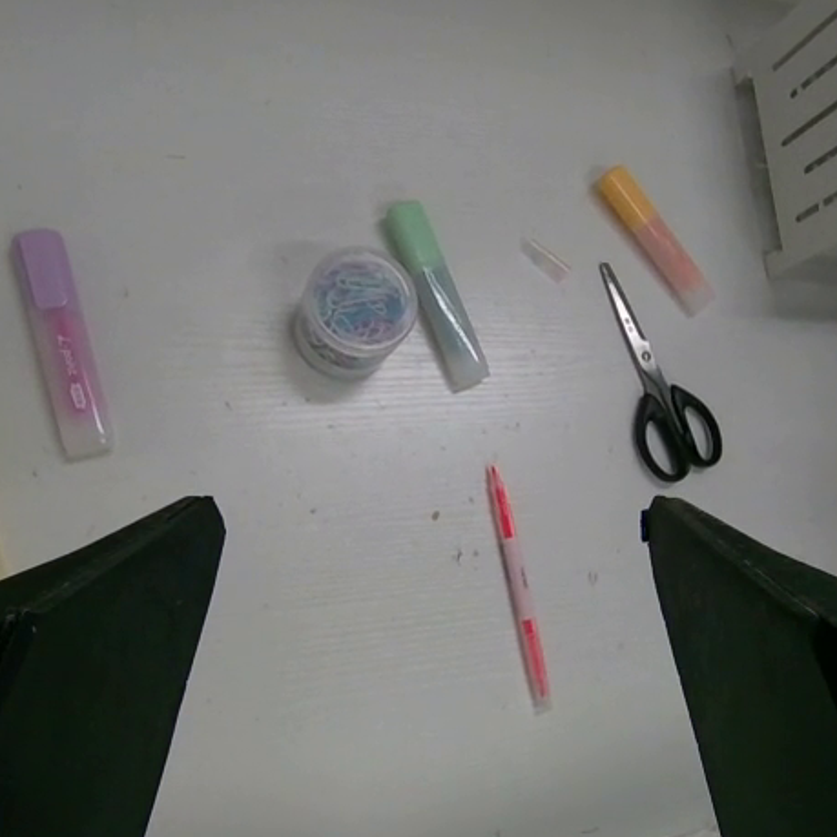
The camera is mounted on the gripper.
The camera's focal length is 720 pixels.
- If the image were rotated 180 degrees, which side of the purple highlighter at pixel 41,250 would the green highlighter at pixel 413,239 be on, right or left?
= left
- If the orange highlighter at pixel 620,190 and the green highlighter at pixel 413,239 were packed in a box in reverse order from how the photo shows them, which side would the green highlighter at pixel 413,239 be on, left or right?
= right
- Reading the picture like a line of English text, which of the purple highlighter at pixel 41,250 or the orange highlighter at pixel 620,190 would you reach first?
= the purple highlighter
